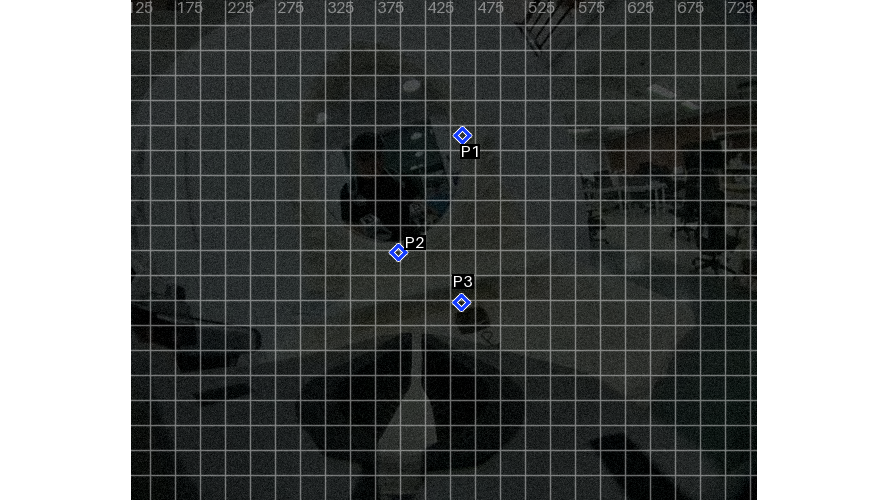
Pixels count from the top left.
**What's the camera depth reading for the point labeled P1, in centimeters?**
45.8 centimeters

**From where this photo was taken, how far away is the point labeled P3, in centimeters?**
47.8 centimeters

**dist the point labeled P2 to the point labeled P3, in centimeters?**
21.9 centimeters

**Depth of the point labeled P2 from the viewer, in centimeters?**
48.2 centimeters

